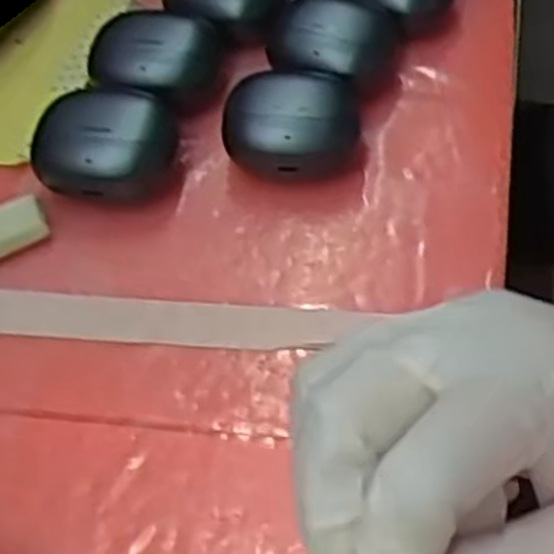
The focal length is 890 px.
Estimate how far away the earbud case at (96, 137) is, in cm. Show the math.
Endpoints: (30, 146), (178, 146)
Actual span ≈ 6.0 cm
Span in pixels = 178 − 30 = 148 px
Distance from the camera = focal length × actual span / span in pixels = 890 × 6.0 / 148 = 36.1 cm
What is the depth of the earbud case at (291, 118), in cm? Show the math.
Endpoints: (222, 124), (361, 124)
Actual span ≈ 5.8 cm
Span in pixels = 361 − 222 = 139 px
Distance from the camera = focal length × actual span / span in pixels = 890 × 5.8 / 139 = 37.1 cm
